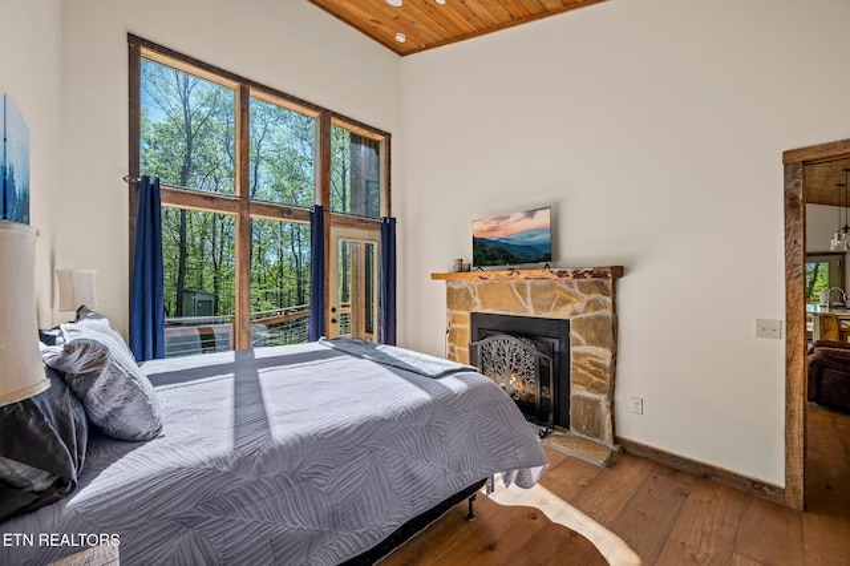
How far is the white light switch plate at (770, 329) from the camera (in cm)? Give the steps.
Edges: (755, 328), (782, 328)
Real span ≈ 16.9 cm
Span in the image = 782 - 755 = 27 px
Focal length ≈ 380 px
Depth = focal length * real span / span in the image = 380 * 16.9 / 27 = 237.9 cm
